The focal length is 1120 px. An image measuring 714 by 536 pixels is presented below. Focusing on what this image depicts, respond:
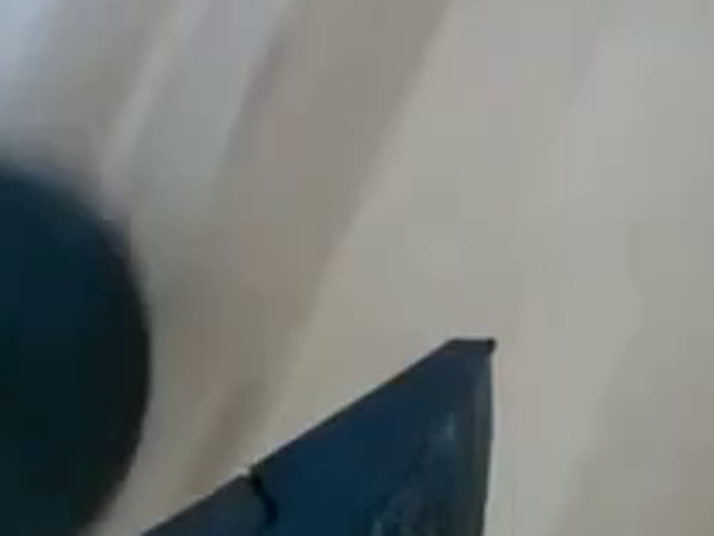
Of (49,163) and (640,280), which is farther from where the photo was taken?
(49,163)

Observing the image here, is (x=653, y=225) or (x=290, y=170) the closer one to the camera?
(x=653, y=225)

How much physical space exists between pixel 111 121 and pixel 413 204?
11.1 centimetres

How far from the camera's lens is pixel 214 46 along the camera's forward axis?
0.372 meters

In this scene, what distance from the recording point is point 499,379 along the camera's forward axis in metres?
0.319

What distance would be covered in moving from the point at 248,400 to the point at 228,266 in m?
0.042

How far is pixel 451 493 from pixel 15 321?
0.952 feet

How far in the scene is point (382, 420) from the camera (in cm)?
8.6

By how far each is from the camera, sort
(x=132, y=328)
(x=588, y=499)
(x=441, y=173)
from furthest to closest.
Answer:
(x=132, y=328)
(x=441, y=173)
(x=588, y=499)

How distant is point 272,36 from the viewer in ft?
1.192

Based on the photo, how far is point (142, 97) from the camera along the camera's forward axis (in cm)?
38.1

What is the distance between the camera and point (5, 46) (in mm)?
407

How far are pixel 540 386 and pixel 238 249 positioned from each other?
106 millimetres

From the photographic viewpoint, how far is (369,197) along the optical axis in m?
0.342

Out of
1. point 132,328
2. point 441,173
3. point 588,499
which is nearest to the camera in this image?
point 588,499

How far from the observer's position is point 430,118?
33.7 centimetres

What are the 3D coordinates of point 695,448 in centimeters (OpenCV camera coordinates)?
(9.1, 4.9, 29.3)

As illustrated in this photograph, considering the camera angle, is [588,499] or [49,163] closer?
[588,499]

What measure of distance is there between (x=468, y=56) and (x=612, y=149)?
2.14 inches

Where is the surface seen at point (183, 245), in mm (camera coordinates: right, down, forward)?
(-52, -8, 367)

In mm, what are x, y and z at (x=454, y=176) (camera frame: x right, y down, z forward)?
(30, -27, 331)

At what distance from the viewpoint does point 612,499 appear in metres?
0.301

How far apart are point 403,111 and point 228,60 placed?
65 mm
